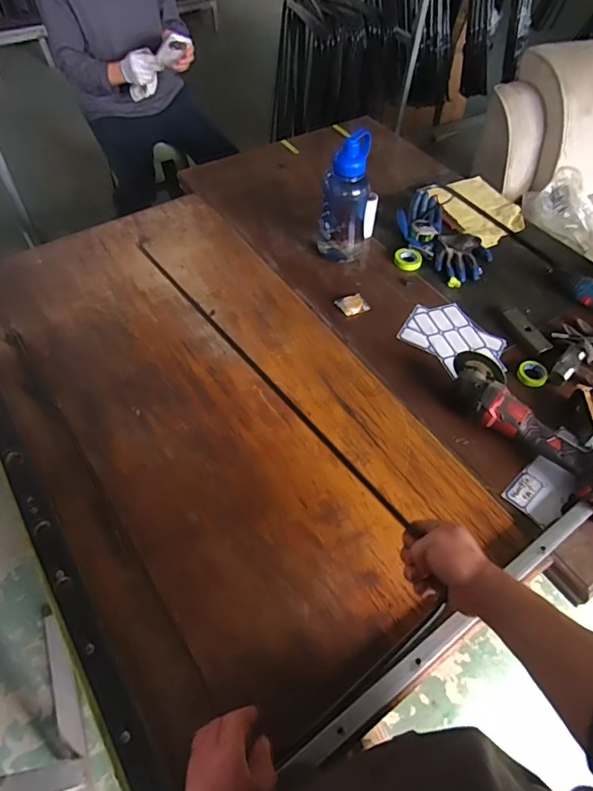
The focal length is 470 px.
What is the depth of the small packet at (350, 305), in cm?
102.2
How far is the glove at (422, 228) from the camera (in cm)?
118.8
